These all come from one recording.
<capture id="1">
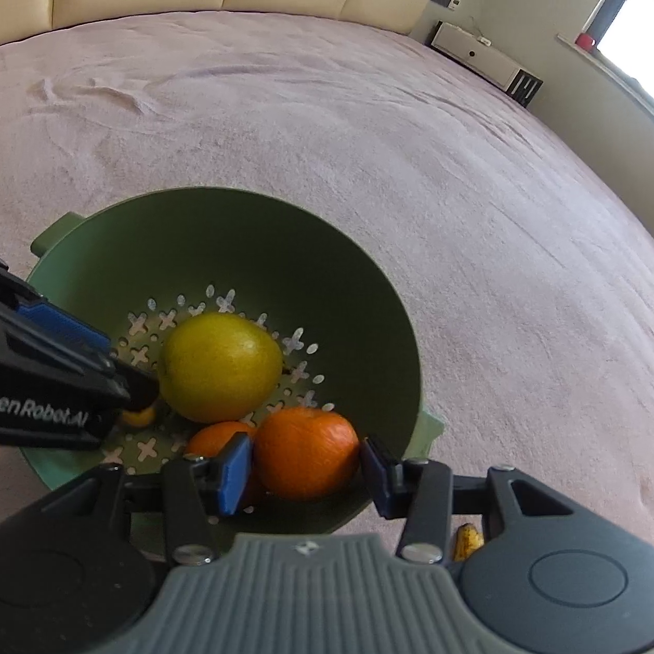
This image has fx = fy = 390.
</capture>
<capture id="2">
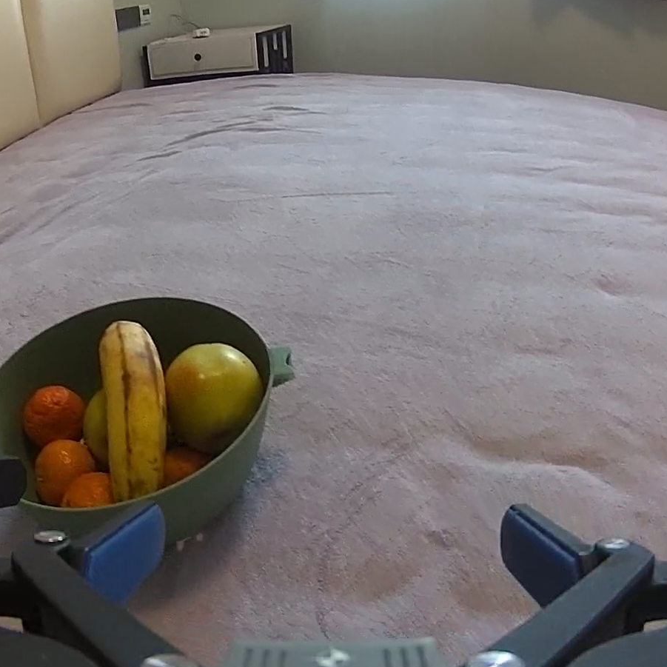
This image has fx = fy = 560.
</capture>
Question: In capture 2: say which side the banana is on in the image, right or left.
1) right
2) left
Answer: 2

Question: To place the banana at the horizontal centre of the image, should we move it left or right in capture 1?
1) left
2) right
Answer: 1

